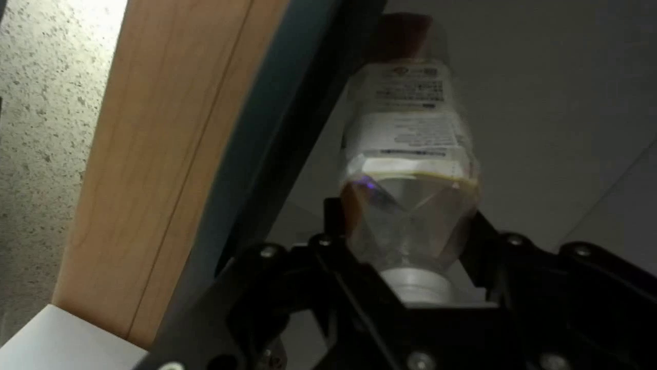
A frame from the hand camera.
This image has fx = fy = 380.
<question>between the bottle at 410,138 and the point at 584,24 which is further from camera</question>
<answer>the point at 584,24</answer>
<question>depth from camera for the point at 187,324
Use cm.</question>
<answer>8.7 cm</answer>
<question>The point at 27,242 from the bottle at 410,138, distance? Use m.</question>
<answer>0.674 m</answer>
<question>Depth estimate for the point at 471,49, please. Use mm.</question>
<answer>389 mm</answer>
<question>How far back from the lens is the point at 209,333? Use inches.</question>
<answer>3.3 in</answer>
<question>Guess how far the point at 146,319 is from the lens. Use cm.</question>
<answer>23.2 cm</answer>
